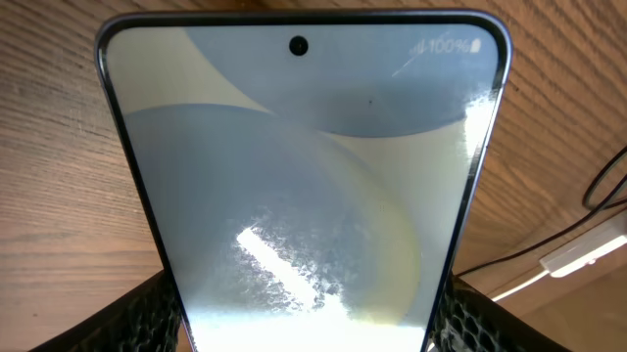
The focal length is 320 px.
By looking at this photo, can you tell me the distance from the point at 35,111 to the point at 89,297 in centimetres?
15.9

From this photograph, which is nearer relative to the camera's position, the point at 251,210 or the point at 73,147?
the point at 251,210

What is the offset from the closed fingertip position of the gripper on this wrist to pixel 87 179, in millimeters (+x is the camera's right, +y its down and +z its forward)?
(-109, -32, 58)

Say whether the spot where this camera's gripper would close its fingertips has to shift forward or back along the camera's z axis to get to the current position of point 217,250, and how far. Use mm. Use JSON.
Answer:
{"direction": "back", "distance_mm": 17}

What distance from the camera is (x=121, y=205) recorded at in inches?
6.72

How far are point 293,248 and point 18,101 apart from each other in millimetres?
124

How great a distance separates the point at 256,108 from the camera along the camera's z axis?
0.061 meters

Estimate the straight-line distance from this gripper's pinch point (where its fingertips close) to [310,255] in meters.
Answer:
0.021

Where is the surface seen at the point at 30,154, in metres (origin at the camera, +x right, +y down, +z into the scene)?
(-0.123, -0.009, 0.136)

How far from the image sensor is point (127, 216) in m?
0.178

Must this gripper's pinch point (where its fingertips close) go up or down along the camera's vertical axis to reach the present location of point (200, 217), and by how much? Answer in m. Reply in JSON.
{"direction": "up", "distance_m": 0.024}

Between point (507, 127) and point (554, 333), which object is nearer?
point (507, 127)

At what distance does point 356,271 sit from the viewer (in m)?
0.081

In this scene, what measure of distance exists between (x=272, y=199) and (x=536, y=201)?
33.6 centimetres

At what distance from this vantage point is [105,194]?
0.532 feet

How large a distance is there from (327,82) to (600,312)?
94.0 cm

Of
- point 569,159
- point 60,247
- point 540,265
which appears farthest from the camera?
point 540,265

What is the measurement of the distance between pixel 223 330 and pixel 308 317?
0.086 feet

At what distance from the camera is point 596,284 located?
70.3 centimetres

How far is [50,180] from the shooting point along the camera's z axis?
0.148 meters

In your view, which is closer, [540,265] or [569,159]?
[569,159]

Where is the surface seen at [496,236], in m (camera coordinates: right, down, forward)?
(0.201, 0.066, 0.350)

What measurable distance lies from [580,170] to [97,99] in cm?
37.2

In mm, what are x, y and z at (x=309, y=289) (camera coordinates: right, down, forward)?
(-1, 30, 85)

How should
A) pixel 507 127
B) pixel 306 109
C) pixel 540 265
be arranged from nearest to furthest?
pixel 306 109 < pixel 507 127 < pixel 540 265

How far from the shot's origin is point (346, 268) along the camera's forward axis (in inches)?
3.19

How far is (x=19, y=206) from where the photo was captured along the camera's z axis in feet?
0.504
